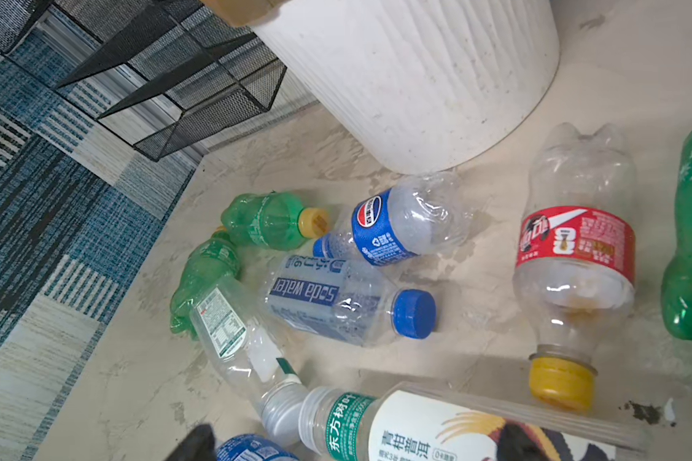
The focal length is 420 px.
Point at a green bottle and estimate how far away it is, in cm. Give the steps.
Location: (271, 221)
Edges: (275, 193), (275, 248)
Apparent size = 248 - 193 = 55 px
Actual size: about 5.7 cm
Distance from the camera = focal length * actual size / apparent size = 420 * 5.7 / 55 = 43.5 cm
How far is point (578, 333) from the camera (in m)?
0.215
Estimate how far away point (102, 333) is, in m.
0.746
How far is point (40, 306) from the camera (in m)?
0.684
